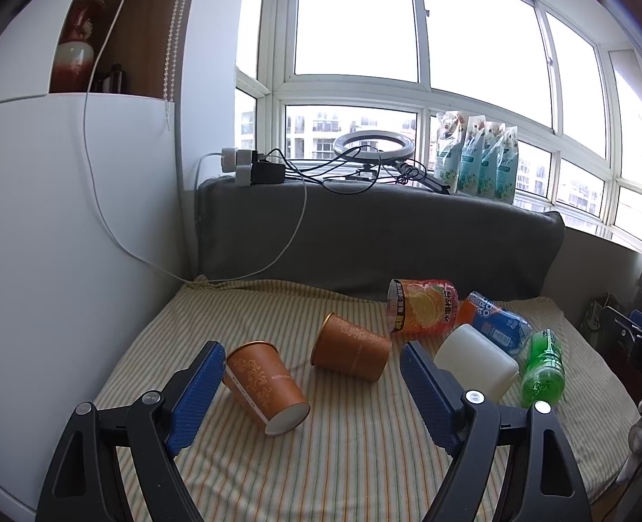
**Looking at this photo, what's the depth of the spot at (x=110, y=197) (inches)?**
I'd estimate 11.4 inches.

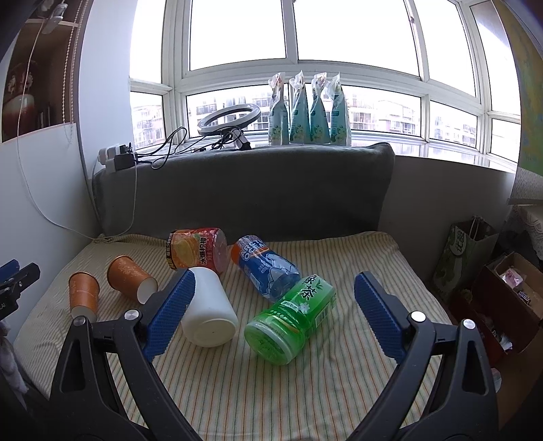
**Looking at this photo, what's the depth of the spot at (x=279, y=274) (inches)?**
I'd estimate 10.6 inches.

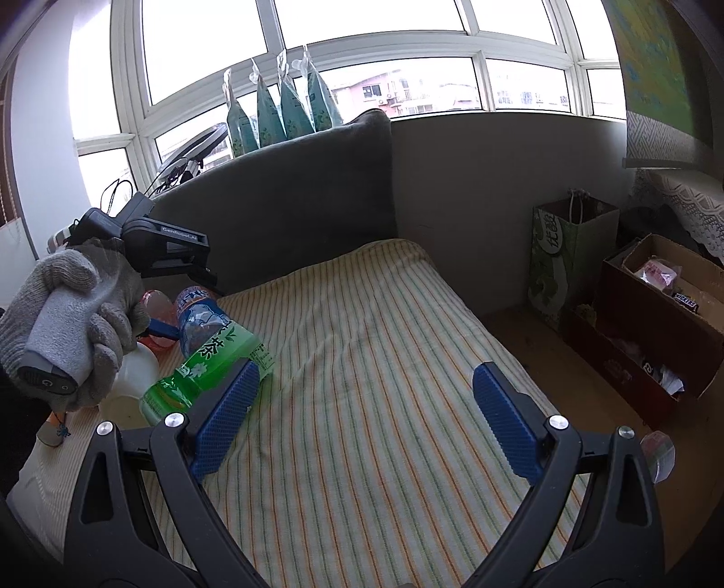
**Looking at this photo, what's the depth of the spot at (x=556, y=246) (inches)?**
I'd estimate 16.5 inches.

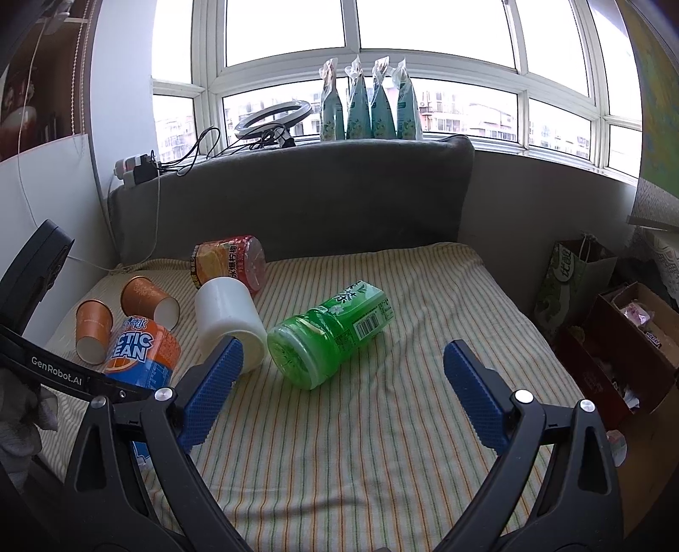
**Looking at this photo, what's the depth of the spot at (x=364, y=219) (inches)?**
I'd estimate 18.2 inches.

